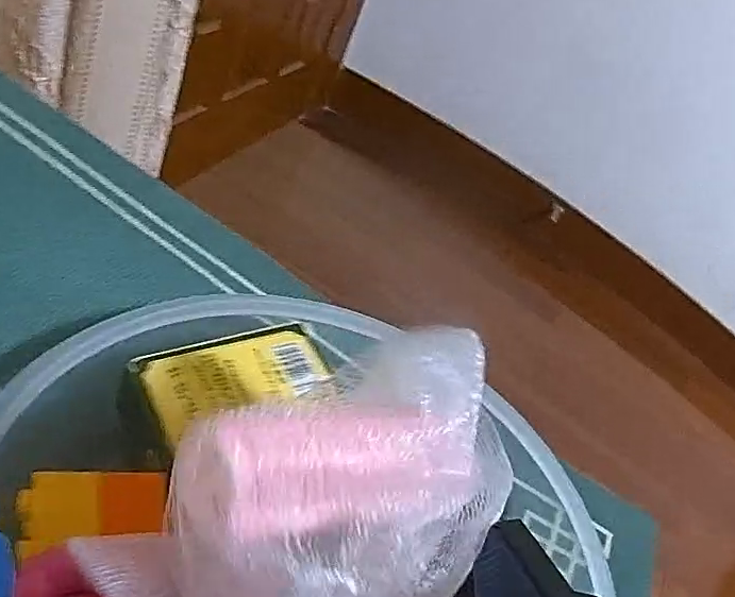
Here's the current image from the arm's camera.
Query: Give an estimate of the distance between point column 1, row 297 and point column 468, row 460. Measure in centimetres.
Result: Around 19.2 cm.
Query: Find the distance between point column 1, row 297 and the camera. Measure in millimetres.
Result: Around 229 mm.
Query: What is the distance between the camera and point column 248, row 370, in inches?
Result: Around 8.2 in.
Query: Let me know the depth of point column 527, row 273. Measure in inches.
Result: Around 69.1 in.
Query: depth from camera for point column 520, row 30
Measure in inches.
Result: Around 62.8 in.
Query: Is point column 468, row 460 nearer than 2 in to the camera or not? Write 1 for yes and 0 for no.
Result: 0
